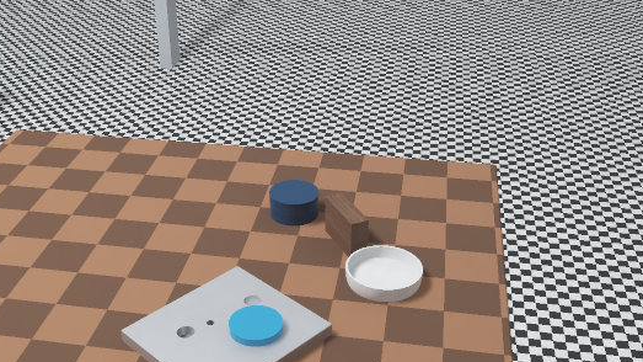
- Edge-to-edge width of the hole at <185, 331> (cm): 1.8 cm
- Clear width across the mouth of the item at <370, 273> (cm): 7.9 cm
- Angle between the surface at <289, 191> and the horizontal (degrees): 0 degrees
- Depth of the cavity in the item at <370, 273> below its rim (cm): 1.4 cm
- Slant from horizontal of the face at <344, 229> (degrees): 90 degrees
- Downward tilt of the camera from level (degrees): 29 degrees
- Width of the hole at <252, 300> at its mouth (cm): 1.8 cm
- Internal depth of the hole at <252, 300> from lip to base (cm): 0.4 cm
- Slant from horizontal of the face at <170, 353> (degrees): 0 degrees
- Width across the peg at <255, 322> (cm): 5.4 cm
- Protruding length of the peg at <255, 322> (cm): 0.8 cm
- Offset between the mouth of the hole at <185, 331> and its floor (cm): 1.0 cm
